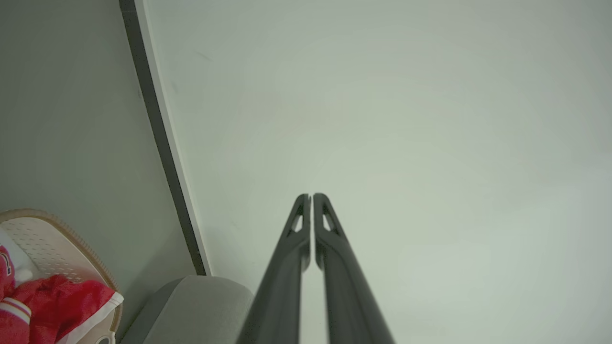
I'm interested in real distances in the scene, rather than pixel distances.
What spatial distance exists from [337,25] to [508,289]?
1.238m

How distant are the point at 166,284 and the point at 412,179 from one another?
34.46 inches

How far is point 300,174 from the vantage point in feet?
2.493

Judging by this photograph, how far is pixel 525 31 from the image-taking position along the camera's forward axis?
1.798 feet

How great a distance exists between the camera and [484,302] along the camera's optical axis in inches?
40.14

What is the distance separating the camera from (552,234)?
0.826m

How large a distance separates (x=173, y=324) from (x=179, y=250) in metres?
0.317

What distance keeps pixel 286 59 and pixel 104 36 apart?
43.6 centimetres

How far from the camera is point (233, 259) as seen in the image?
94.5 cm

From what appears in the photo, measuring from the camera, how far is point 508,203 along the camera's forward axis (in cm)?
77.7

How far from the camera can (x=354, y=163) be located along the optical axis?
2.422ft

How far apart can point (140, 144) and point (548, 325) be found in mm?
1927

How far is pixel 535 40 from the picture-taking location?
55.6 cm

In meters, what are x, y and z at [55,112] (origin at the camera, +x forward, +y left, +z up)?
(0.420, 0.487, 0.137)

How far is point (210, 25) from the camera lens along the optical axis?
57.4cm

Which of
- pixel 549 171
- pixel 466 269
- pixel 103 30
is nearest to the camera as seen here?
pixel 103 30

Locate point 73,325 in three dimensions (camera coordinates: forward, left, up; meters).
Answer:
(0.340, 0.368, -0.224)

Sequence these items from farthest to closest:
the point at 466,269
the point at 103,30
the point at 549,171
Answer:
1. the point at 466,269
2. the point at 549,171
3. the point at 103,30

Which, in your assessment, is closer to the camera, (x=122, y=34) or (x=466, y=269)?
(x=122, y=34)

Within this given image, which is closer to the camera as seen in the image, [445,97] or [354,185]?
[445,97]

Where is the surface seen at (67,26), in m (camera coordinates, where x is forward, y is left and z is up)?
(0.429, 0.484, 0.317)

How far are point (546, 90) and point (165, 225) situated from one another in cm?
122.3
